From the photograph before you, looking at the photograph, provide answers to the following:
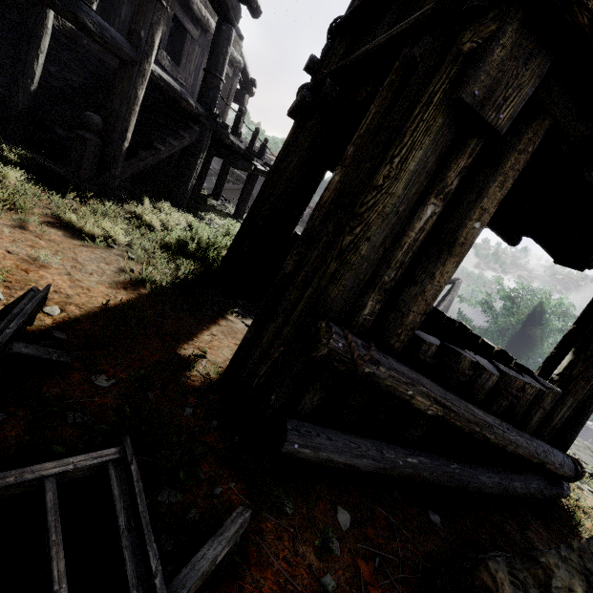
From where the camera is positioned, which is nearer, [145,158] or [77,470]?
[77,470]

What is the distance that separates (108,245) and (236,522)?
3.64m

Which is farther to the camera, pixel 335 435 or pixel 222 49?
pixel 222 49

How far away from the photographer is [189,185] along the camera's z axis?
772cm

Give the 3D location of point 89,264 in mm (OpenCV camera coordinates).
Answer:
(-2159, -339, 3204)

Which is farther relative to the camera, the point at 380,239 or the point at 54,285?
the point at 54,285

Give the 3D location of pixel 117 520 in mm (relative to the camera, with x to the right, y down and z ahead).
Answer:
(-637, 803, 1099)

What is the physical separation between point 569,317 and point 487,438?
35996 millimetres

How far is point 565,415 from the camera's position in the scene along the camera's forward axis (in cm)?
321

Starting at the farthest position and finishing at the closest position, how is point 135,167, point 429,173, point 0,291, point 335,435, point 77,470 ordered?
point 135,167
point 0,291
point 335,435
point 429,173
point 77,470

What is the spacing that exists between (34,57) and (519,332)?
118 feet

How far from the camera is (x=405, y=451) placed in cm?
228

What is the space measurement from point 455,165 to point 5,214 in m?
4.31

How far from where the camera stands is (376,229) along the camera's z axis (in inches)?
69.8

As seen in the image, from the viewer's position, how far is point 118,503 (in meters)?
1.14

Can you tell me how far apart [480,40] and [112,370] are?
2.78 m

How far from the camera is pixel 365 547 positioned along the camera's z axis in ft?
5.81

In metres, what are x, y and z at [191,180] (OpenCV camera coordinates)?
(-2.63, -2.90, 7.69)

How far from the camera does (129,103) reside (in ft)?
16.7

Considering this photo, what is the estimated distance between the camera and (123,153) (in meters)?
5.45

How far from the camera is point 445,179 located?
176 centimetres

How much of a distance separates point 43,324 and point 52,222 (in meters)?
2.19

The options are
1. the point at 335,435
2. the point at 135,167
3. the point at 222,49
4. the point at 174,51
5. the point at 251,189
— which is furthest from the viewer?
the point at 251,189
